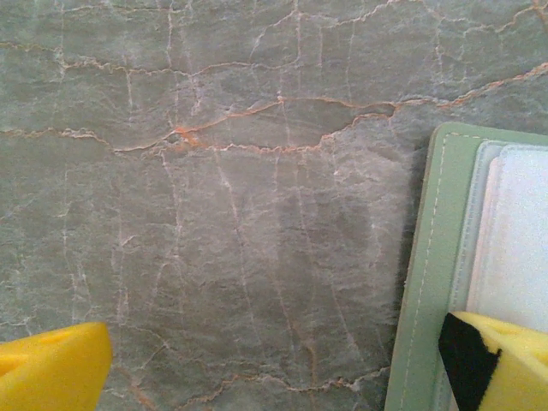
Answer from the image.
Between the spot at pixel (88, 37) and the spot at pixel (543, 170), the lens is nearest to the spot at pixel (543, 170).
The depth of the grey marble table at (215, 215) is 114 mm.
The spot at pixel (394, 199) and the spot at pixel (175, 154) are 75 mm apart.
